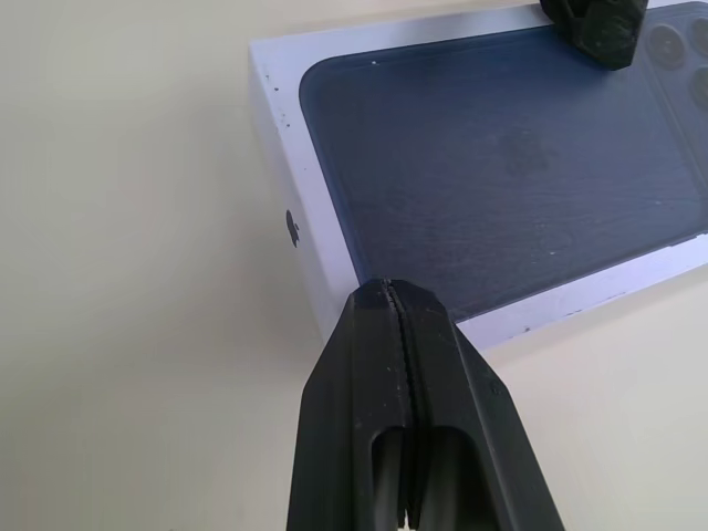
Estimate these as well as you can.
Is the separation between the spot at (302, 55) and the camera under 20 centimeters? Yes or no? Yes.
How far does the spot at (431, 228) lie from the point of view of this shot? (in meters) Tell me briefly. The z-distance from the camera to the spot at (431, 228) is 0.104 meters.
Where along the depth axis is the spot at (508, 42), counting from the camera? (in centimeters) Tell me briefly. The spot at (508, 42) lies at roughly 12.2 centimeters from the camera.
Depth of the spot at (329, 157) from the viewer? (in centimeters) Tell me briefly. The camera is separated from the spot at (329, 157) by 10.1 centimeters.
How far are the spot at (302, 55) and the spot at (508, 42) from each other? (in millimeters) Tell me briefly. From the spot at (302, 55) to the spot at (508, 42) it is 60 millimeters.
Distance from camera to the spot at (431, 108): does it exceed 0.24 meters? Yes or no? No.
